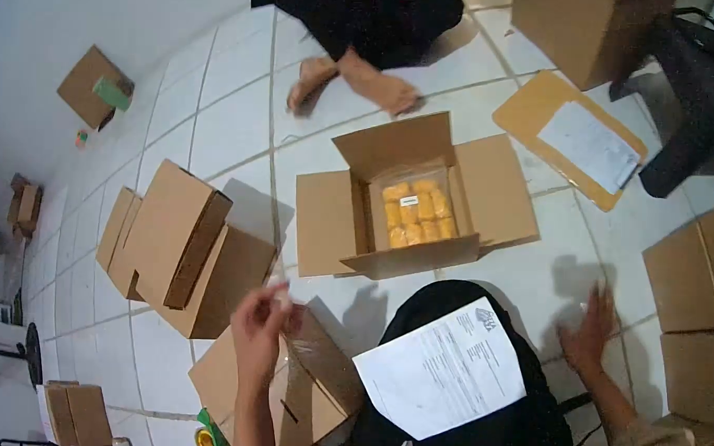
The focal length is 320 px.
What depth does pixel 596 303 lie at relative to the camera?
394 millimetres

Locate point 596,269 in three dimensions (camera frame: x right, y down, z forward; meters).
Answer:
(0.445, 0.084, 0.478)

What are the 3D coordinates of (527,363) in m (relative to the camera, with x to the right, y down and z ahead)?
(0.261, 0.221, 0.418)

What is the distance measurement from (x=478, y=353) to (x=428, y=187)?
32.4cm

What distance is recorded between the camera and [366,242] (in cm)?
60.5

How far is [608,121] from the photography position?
1.752 ft

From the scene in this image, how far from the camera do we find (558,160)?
56.2 centimetres

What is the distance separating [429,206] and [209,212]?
0.385m

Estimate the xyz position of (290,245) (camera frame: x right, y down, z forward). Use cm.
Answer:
(-14.3, 4.7, 67.7)

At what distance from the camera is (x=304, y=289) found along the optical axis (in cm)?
62.6

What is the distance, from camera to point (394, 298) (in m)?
0.579

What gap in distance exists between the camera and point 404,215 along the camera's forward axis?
0.585 meters

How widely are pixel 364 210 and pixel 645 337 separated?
0.614 metres

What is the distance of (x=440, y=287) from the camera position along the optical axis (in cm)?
45.2

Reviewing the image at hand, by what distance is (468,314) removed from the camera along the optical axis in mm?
386
